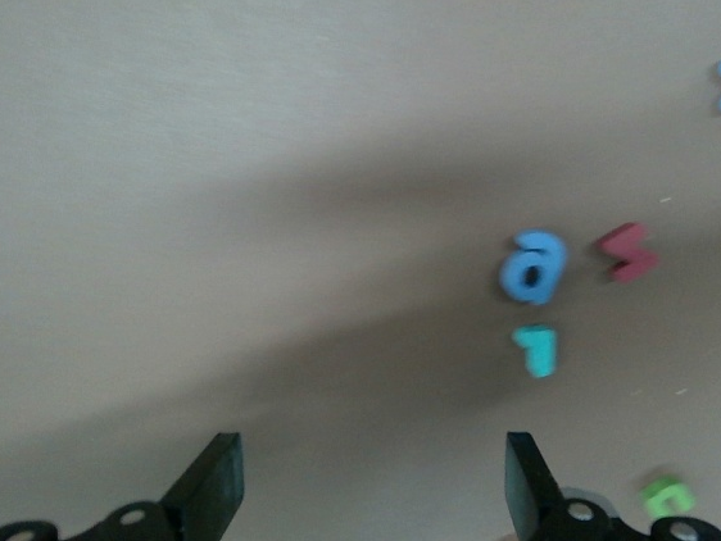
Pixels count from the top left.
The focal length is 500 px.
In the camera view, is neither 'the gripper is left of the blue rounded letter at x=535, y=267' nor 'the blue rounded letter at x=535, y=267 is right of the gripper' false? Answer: Yes.
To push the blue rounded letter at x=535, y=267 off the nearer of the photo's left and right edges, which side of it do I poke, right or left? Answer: Left.
